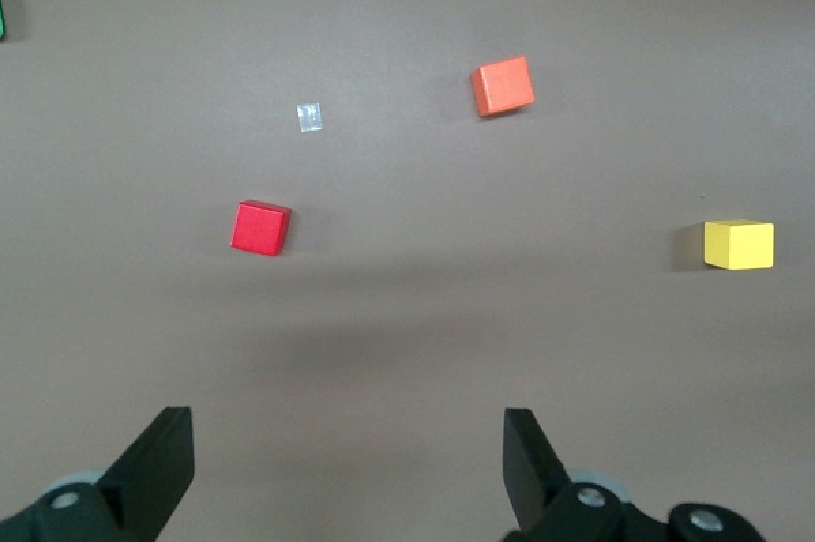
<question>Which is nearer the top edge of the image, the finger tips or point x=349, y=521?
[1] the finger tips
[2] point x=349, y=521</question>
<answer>1</answer>
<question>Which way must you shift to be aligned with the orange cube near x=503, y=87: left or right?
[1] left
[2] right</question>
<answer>2</answer>
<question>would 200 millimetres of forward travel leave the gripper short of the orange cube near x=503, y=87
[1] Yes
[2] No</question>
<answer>1</answer>
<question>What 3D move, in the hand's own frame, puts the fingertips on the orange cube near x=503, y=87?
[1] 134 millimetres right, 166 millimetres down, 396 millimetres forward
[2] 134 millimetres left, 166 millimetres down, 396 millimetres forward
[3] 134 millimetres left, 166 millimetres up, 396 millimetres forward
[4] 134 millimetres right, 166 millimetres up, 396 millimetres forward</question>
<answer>4</answer>
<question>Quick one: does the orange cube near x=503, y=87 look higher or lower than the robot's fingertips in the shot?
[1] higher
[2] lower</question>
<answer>1</answer>
